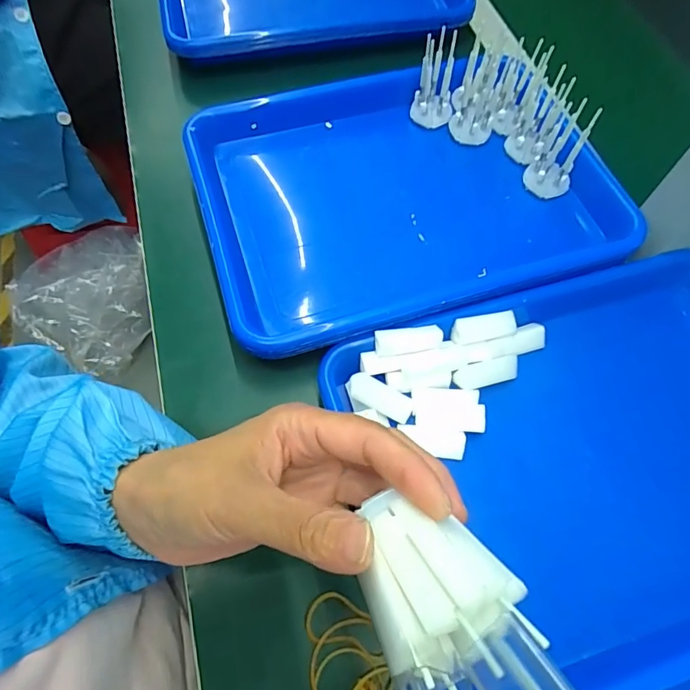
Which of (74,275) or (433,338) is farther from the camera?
(74,275)

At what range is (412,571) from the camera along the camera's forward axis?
0.526ft

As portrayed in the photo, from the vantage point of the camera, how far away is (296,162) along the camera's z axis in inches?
17.62

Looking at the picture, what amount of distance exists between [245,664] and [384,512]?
17.1 centimetres

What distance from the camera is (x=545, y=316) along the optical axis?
0.37m

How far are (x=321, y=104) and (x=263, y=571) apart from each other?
15.59 inches

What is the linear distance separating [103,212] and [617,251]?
1.03 m

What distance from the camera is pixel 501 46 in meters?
0.42

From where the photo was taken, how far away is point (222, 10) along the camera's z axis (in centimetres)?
54.7

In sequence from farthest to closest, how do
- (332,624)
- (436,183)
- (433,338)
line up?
(436,183) → (433,338) → (332,624)

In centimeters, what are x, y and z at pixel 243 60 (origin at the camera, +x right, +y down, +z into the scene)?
(-10.8, -30.3, 50.8)

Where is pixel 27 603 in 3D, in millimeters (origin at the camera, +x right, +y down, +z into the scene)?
(-133, 108, 196)

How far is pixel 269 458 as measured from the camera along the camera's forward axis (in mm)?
201

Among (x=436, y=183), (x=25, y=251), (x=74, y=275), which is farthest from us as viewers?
(x=25, y=251)

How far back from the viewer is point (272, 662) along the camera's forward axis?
0.27 m

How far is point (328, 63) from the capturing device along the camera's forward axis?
52.6 cm

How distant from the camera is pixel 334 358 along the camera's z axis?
0.34 metres

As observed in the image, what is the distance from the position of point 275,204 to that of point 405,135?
0.15 m

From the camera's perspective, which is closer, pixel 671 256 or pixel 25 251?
pixel 671 256

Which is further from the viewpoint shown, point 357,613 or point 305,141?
point 305,141

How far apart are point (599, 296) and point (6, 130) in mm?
931

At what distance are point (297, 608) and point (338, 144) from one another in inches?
15.26

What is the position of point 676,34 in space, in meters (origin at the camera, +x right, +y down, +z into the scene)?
(1.228, -1.147, 1.755)
